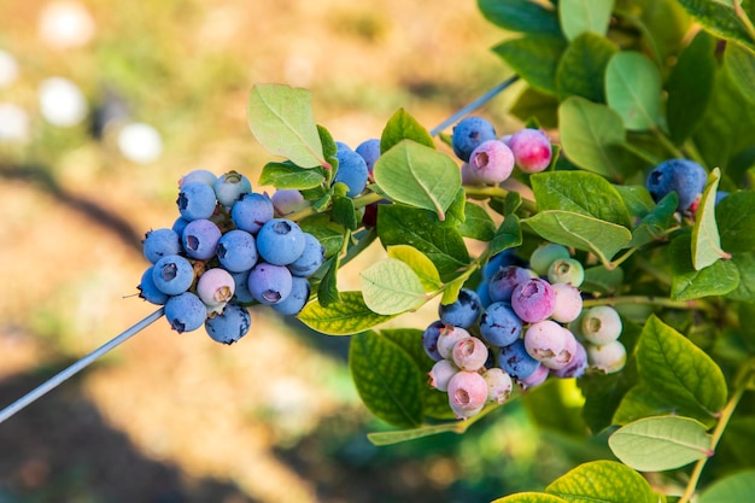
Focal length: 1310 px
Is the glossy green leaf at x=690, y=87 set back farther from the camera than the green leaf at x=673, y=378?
Yes.
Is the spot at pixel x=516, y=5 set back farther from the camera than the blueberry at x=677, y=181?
Yes.
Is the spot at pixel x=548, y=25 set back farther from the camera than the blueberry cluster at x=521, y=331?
Yes.
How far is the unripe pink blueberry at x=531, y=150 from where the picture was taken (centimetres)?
Around 38.8 centimetres.
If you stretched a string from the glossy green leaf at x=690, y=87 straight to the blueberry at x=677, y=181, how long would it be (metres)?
Around 0.074 metres.
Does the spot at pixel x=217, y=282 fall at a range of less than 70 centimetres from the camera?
Yes.
